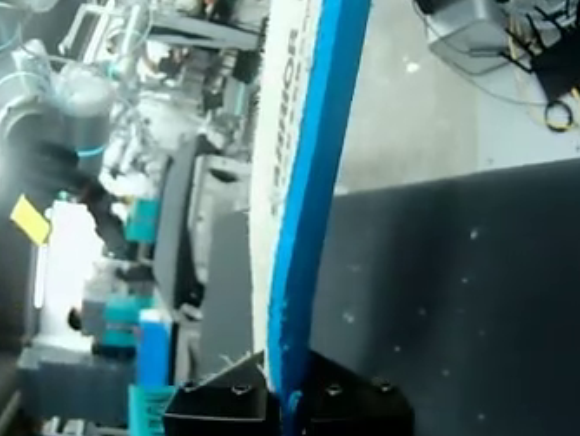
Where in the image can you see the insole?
(311, 108)

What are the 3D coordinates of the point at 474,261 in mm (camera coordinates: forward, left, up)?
(204, -113, -26)

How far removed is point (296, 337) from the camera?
8.4 centimetres

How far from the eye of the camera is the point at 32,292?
3.88 meters

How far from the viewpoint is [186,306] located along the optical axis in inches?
54.59

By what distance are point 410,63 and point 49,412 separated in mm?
2424

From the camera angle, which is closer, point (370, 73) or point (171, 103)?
point (370, 73)

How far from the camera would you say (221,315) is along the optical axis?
0.67 meters

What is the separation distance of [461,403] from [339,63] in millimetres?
211

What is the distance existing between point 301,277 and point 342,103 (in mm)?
37

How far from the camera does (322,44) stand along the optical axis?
0.204ft

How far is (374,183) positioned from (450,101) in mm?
482

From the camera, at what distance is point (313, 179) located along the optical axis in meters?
0.07

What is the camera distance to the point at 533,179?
0.568ft

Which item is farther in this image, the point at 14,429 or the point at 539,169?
the point at 14,429

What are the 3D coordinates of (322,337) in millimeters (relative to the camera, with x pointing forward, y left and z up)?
(344, -31, -116)

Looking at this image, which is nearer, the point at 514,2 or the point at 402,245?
the point at 402,245

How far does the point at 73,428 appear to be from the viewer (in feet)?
9.74
